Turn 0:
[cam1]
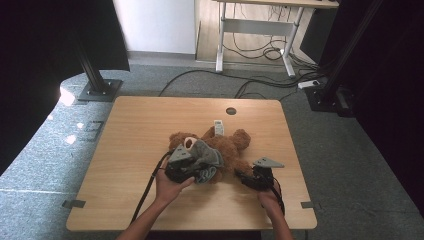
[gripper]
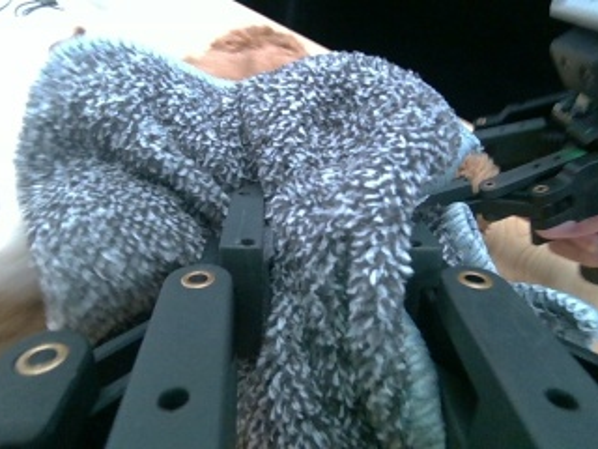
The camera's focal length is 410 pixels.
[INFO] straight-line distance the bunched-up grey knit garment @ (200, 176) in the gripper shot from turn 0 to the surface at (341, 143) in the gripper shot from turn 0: 3.4 cm.
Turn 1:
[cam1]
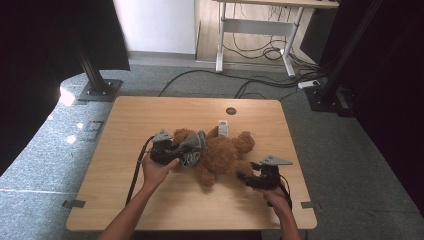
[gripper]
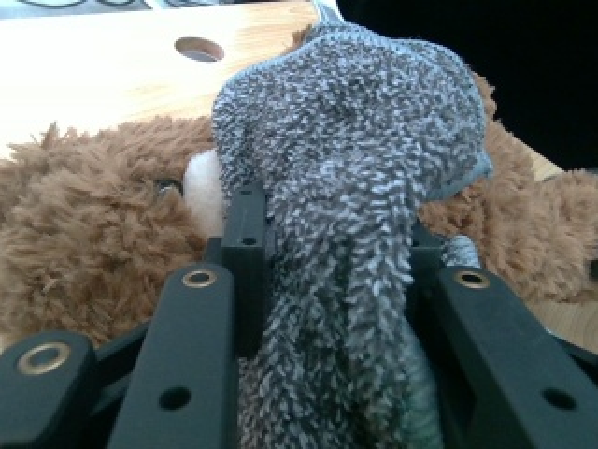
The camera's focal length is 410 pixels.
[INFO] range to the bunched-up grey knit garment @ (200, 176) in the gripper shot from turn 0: 9.6 cm.
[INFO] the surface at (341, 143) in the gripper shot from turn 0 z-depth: 8.9 cm.
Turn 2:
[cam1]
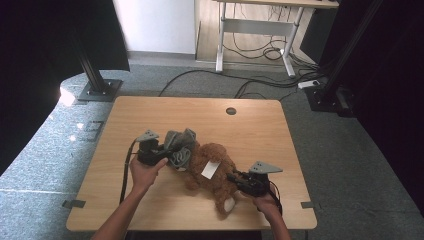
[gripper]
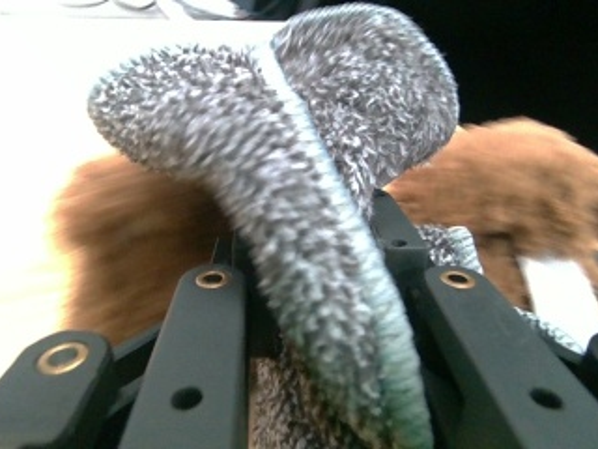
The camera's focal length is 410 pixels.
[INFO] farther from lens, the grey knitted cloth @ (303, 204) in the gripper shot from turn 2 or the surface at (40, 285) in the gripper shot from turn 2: The surface at (40, 285) in the gripper shot from turn 2.
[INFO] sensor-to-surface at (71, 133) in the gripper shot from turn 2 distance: 27.9 cm.
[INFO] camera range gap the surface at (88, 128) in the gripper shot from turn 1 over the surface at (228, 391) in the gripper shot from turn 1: 23.0 cm.
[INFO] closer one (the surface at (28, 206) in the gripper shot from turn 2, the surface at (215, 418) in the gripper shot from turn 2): The surface at (215, 418) in the gripper shot from turn 2.
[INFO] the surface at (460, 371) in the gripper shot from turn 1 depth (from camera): 6.4 cm.
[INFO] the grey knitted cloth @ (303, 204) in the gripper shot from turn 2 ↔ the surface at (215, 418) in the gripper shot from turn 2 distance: 3.8 cm.
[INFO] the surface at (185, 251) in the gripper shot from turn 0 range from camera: 9.0 cm.
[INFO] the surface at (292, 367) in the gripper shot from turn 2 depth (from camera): 7.8 cm.
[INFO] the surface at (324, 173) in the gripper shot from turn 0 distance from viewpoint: 8.7 cm.
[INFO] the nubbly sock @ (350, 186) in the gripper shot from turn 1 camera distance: 8.1 cm.
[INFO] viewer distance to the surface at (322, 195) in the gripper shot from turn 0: 8.2 cm.
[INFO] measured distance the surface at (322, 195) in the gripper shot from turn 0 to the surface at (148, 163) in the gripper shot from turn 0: 4.2 cm.
